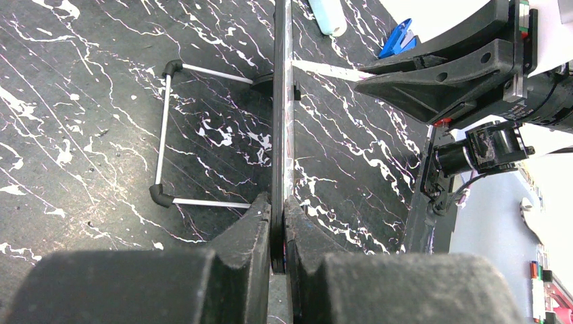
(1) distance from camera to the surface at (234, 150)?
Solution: 334 mm.
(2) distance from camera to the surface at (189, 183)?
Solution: 294 mm.
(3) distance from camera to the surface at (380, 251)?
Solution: 427 mm.
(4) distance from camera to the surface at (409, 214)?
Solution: 492 mm.
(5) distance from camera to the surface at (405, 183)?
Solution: 507 mm.
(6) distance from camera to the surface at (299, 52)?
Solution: 441 mm.
